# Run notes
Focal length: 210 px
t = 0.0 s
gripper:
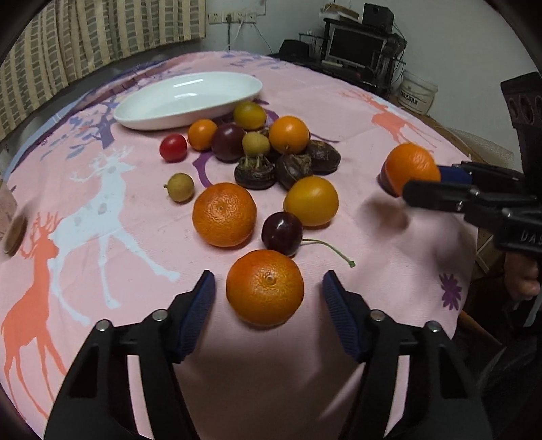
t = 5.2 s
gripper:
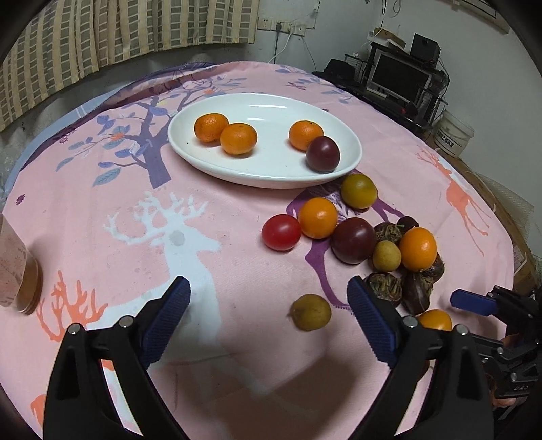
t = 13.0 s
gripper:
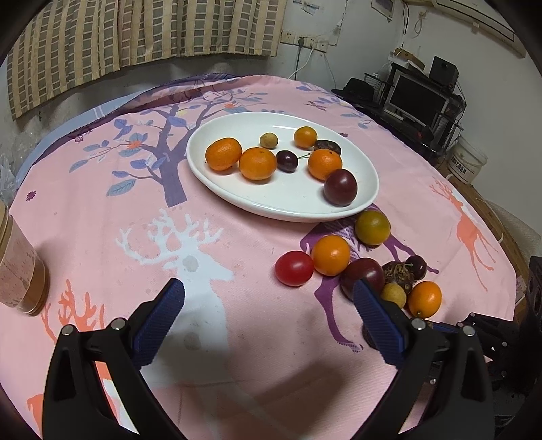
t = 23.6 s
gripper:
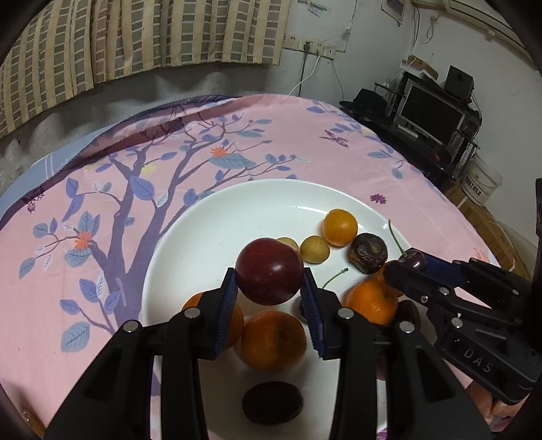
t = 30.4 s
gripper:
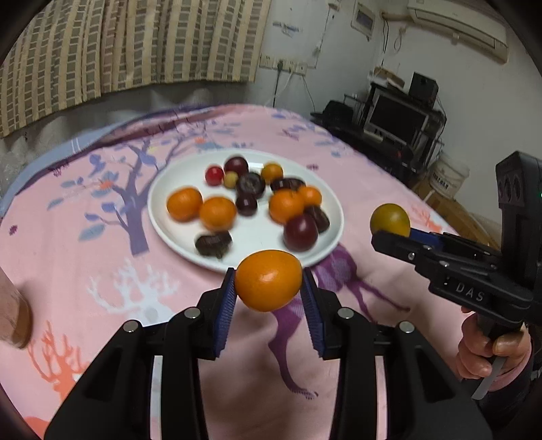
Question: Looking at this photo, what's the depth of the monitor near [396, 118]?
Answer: About 115.0 cm

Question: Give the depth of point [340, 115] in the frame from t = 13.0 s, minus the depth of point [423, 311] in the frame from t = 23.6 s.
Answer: 33.8 cm

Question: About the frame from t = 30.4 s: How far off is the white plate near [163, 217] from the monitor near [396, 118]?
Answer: About 157.4 cm

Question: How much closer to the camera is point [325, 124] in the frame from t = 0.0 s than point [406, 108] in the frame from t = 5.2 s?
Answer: 56.2 cm

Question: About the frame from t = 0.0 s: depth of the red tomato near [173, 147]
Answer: About 19.0 cm

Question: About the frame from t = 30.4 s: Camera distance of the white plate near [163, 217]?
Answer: About 22.3 cm

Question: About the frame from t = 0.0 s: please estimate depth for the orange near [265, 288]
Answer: About 9.7 cm

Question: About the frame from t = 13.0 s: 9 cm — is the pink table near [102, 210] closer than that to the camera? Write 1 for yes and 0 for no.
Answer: 0

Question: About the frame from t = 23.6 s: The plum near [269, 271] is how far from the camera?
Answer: About 9.9 cm

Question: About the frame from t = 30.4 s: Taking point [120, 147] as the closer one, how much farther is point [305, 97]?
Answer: About 84.9 cm

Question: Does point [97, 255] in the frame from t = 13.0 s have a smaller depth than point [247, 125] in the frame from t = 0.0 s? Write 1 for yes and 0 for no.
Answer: 1

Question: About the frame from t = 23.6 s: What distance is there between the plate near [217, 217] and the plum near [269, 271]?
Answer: About 11.1 cm

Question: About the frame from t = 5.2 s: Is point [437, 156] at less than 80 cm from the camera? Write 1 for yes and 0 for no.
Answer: 1

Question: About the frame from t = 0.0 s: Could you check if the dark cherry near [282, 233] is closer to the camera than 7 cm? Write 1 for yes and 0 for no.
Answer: 0

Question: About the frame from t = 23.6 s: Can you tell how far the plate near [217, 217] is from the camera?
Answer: About 19.4 cm

